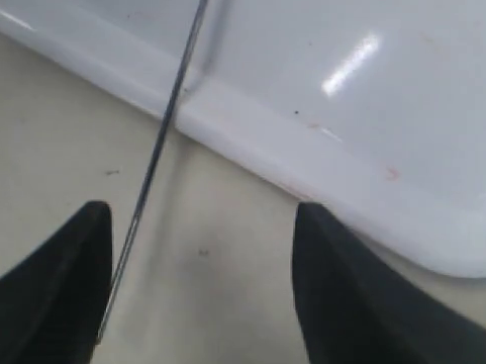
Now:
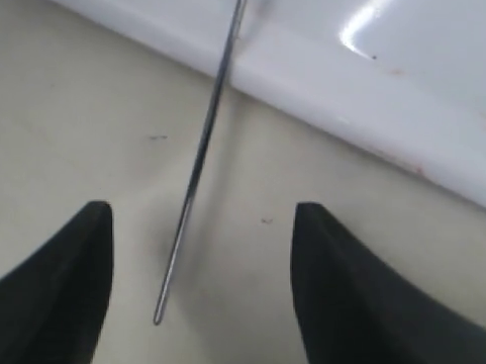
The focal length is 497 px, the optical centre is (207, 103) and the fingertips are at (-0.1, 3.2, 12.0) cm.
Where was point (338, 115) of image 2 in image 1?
[264, 160]
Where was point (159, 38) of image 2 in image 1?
[117, 86]
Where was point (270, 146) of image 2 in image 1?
[207, 184]
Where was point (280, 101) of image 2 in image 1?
[217, 144]
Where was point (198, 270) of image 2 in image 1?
[140, 295]
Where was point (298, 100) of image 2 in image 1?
[231, 145]
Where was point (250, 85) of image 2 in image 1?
[192, 129]
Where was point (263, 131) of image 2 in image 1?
[201, 172]
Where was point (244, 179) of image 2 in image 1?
[184, 213]
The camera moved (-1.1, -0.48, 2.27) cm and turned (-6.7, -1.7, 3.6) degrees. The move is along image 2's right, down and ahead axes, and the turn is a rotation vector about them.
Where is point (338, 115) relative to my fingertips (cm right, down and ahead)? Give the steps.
Same point in image 1: (264, 160)
Lens distortion: small
With the camera's turn undone = (264, 160) rotated by (6.7, 1.7, -3.6) degrees = (280, 98)
Parallax in x = 280 - 338 = -58 px
Pixels from centre = 280 - 207 = 73 px
Depth = (focal length * move right - pixels from centre * move ahead) / parallax = (497 * (-1.1) - 73 * 2.27) / (-58) = (-546.7 - 165.71) / (-58) = -712.41 / (-58) = 12.3 cm
Right of the camera = (x - centre x) * depth / focal length = (338 - 207) * 12.3 / 497 = 3.2 cm
Down from the camera = (y - centre y) * depth / focal length = (115 - 103) * 12.3 / 497 = 0.3 cm
Offset = (right, down, depth) - fingertips = (3.2, 0.3, 12.3) - (-0.1, 3.2, 12.0) = (3.3, -2.9, 0.3) cm
If I closed now, would that point be between the fingertips? no
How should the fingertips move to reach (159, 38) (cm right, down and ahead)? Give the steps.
Same point in image 1: (117, 86)
Lens distortion: small
With the camera's turn undone = (117, 86) rotated by (6.7, 1.7, -3.6) degrees = (129, 33)
Parallax in x = 129 - 159 = -30 px
Pixels from centre = 129 - 207 = -78 px
Depth = (focal length * move right - pixels from centre * move ahead) / parallax = (497 * (-1.1) - (-78) * 2.27) / (-30) = (-546.7 - (-177.06)) / (-30) = -369.64 / (-30) = 12.3 cm
Right of the camera = (x - centre x) * depth / focal length = (159 - 207) * 12.3 / 497 = -1.2 cm
Down from the camera = (y - centre y) * depth / focal length = (38 - 103) * 12.3 / 497 = -1.6 cm
Offset = (right, down, depth) - fingertips = (-1.2, -1.6, 12.3) - (-0.1, 3.2, 12.0) = (-1.1, -4.8, 0.3) cm
If I closed now, would that point be between the fingertips? no
